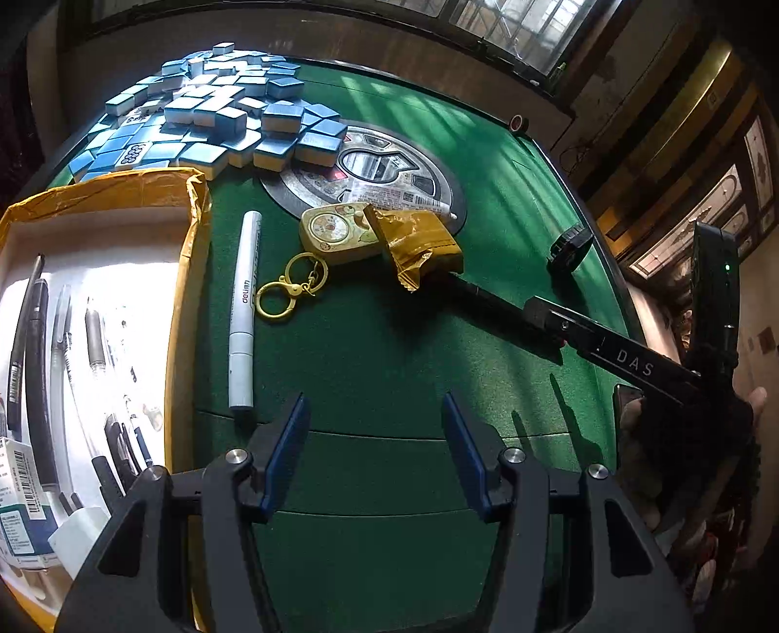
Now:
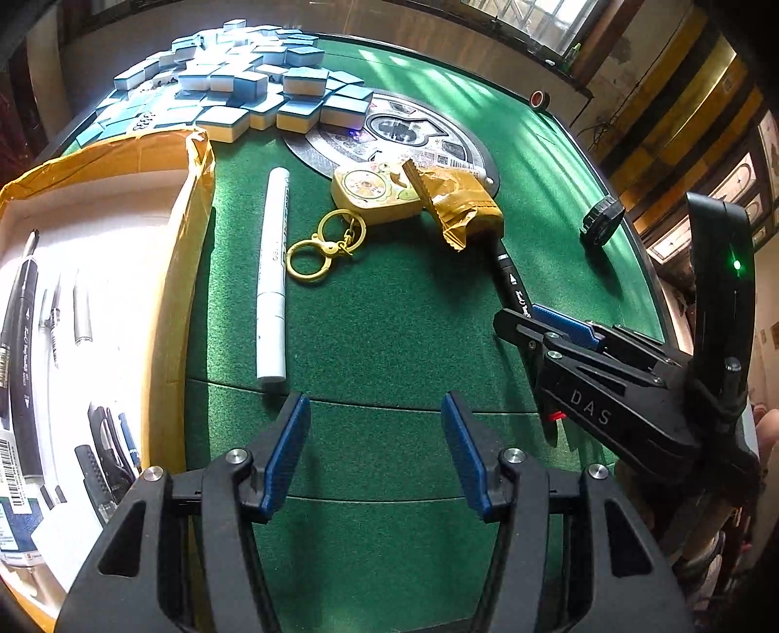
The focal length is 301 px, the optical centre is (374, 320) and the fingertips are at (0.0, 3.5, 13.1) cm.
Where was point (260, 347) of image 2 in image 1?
[231, 380]
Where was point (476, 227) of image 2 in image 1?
[432, 267]
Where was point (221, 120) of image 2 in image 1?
[202, 158]
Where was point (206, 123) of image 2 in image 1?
[188, 161]
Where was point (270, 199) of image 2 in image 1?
[243, 241]
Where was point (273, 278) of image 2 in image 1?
[242, 319]
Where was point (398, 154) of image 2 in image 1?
[365, 193]
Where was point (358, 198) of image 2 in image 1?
[321, 242]
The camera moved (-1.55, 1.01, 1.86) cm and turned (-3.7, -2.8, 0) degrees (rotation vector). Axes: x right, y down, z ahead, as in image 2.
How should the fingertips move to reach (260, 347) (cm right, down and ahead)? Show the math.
Match in image 1: (231, 380)
Lens distortion: too large to triangulate
Depth by eye: about 13.3 cm
Right of the camera: about -5.3 cm
Down from the camera: about 1.3 cm
Offset = (right, down, depth) - fingertips = (-5.3, 1.3, 13.3) - (0.0, 3.5, 13.1) = (-5.3, -2.2, 0.2) cm
Between the fingers? no
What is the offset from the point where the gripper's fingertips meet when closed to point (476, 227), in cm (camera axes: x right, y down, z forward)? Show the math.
Match in image 1: (432, 267)
Lens distortion: too large to triangulate
Depth by eye: about 18.8 cm
Right of the camera: about 6.9 cm
Down from the camera: about -6.2 cm
Offset = (right, down, depth) - fingertips = (6.9, -6.2, 18.8) - (0.0, 3.5, 13.1) = (6.9, -9.7, 5.7) cm
Between the fingers? no
